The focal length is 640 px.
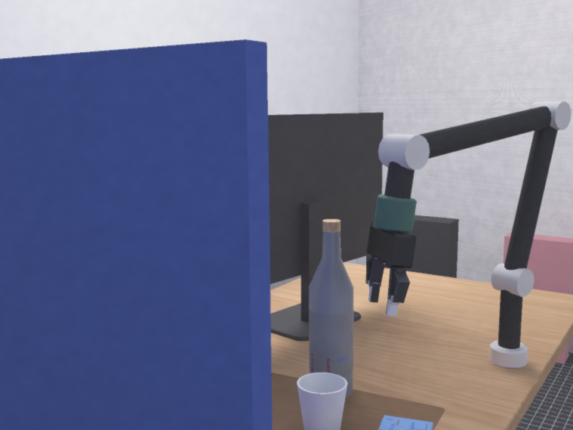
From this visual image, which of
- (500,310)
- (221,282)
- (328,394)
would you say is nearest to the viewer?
(221,282)

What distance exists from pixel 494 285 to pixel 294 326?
1.447 ft

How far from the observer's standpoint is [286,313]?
1502mm

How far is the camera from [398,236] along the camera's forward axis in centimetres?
94.6

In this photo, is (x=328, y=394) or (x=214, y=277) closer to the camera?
(x=214, y=277)

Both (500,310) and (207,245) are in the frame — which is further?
(500,310)

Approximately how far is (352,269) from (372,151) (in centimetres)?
48.1

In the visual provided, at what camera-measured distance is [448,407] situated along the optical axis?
41.37 inches

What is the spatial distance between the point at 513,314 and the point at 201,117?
98.4cm

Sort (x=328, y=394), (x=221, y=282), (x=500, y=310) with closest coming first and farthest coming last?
(x=221, y=282) → (x=328, y=394) → (x=500, y=310)

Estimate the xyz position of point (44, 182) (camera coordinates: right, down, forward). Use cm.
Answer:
(-17.1, -2.3, 45.4)

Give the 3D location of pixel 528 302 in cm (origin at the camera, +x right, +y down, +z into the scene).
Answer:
(60.7, 21.9, 160.2)

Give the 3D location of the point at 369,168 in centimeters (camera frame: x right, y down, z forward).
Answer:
(20.6, -11.6, 158.5)

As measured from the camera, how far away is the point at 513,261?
1188mm

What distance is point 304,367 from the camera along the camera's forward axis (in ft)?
3.995

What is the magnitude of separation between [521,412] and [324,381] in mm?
344

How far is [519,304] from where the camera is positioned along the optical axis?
119.4 centimetres

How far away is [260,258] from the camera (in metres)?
0.371

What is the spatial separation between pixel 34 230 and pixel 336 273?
653 millimetres

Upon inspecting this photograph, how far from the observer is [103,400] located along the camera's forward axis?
45.4 cm

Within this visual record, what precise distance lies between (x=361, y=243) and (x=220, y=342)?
1.231 metres

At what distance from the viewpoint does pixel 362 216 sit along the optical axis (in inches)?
62.46

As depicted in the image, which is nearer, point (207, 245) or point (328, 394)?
point (207, 245)
